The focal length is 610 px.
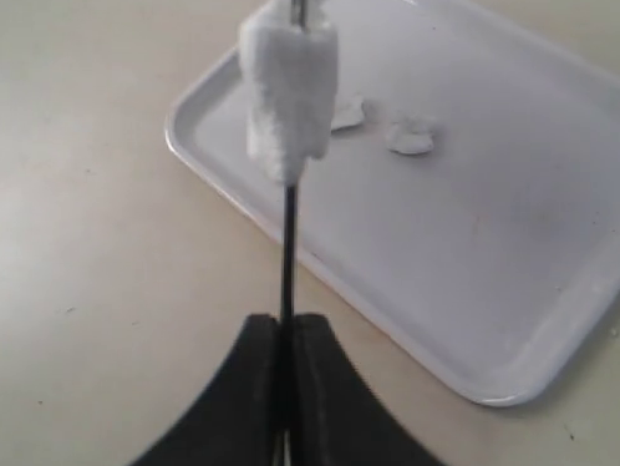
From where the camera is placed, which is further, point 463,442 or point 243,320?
point 243,320

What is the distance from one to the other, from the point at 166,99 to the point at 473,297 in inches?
8.88

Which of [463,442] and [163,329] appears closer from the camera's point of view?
[463,442]

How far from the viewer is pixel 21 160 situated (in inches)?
15.31

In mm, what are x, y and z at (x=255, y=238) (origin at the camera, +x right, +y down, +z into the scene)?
(-31, 3, 345)

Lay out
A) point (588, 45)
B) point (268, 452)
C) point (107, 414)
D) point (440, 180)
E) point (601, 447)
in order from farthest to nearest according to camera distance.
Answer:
point (588, 45) → point (440, 180) → point (107, 414) → point (601, 447) → point (268, 452)

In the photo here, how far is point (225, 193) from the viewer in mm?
352

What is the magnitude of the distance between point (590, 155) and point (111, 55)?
308mm

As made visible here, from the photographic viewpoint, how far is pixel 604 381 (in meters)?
0.294

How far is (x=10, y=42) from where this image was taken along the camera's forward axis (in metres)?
0.430

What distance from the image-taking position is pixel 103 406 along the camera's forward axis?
1.053ft

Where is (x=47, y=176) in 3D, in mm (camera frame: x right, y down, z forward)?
(-165, -36, 381)

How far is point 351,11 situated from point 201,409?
359 millimetres

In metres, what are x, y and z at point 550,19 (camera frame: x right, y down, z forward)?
(0.147, -0.131, 0.376)

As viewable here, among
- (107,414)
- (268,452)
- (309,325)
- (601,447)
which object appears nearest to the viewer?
(268,452)

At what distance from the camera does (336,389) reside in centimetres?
9.0

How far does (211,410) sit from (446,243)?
0.261 metres

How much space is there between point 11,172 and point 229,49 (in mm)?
161

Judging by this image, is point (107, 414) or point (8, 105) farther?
point (8, 105)

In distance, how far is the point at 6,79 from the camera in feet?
1.369

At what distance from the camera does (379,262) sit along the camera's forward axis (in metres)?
0.330

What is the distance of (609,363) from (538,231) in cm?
7.0

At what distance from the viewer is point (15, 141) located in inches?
15.56
